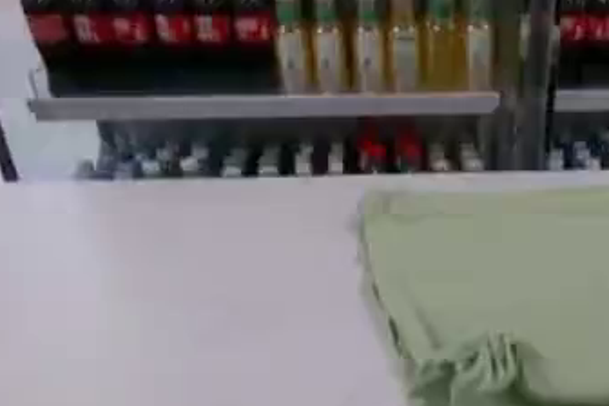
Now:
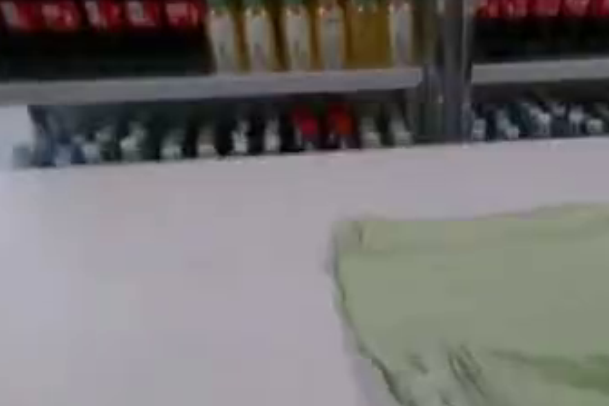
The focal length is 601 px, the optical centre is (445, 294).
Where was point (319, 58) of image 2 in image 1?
[391, 79]
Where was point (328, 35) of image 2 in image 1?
[402, 54]
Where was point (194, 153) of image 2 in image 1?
[255, 173]
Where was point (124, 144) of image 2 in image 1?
[185, 162]
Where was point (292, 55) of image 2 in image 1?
[362, 74]
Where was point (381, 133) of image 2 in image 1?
[450, 159]
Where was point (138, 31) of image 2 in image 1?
[206, 46]
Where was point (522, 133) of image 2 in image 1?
[603, 164]
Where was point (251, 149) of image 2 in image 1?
[313, 171]
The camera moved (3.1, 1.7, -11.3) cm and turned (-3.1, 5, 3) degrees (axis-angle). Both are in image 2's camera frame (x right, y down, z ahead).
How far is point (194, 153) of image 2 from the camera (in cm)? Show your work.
Match in image 1: (255, 173)
Lens distortion: small
Without the rotation = (255, 173) rotated by (3.1, -5, -3) degrees = (185, 146)
Disparity in x = 185 - 194 = -9 px, too small to triangulate
Estimated depth ≈ 132.4 cm
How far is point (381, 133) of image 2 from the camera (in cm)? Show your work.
Match in image 1: (450, 159)
Lens distortion: small
Without the rotation = (450, 159) rotated by (3.1, -5, -3) degrees = (389, 125)
Disparity in x = 389 - 381 = 8 px, too small to triangulate
Estimated depth ≈ 145.1 cm
